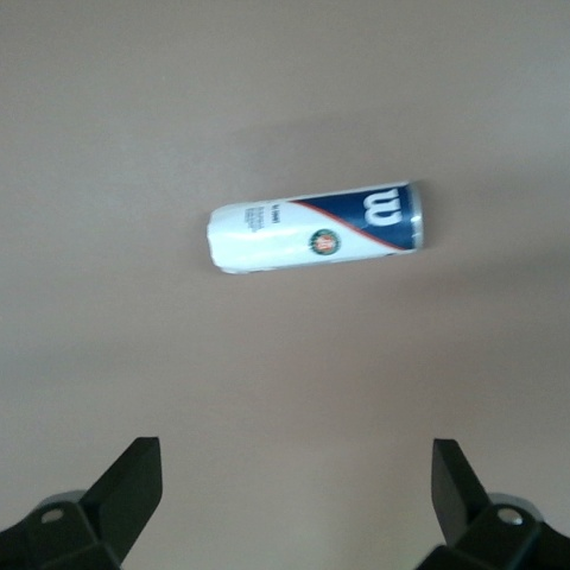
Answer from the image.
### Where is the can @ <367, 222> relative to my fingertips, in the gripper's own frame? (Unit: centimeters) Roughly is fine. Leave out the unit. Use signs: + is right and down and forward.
5, -10, 29

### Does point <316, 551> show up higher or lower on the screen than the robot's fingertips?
lower

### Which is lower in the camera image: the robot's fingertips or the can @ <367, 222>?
the robot's fingertips

